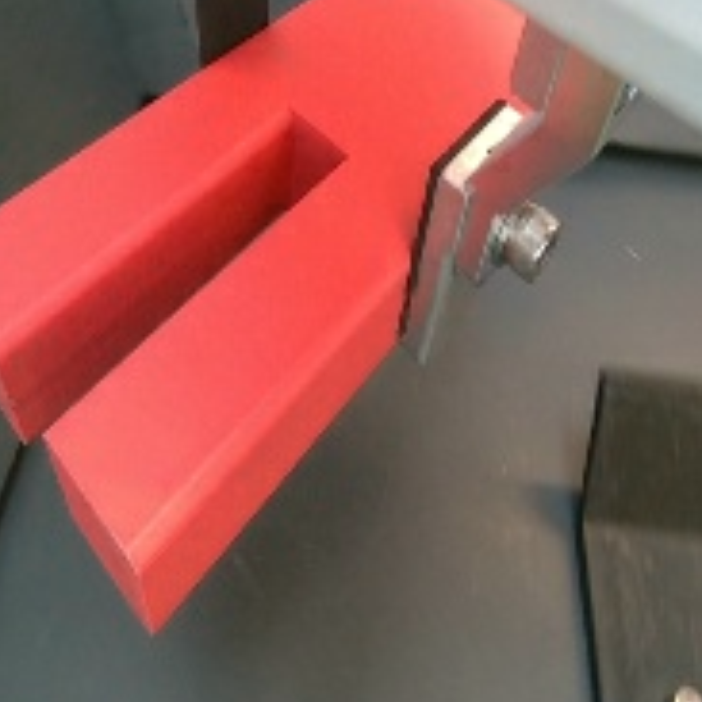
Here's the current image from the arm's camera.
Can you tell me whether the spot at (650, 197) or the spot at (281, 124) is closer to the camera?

the spot at (281, 124)

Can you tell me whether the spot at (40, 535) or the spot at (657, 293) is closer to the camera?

the spot at (40, 535)

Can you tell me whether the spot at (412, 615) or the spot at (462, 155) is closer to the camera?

the spot at (462, 155)

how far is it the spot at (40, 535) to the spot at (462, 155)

17.8 cm

